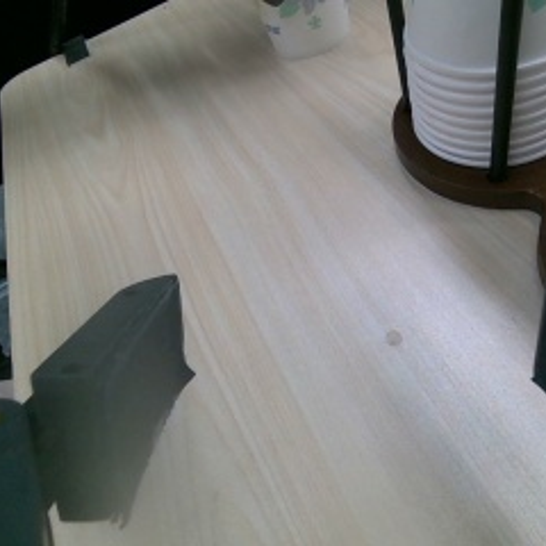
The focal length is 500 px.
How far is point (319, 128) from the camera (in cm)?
27.2
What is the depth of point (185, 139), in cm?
30.0
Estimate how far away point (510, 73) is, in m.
0.16
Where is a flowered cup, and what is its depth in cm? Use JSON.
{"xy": [308, 23], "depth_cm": 30.7}
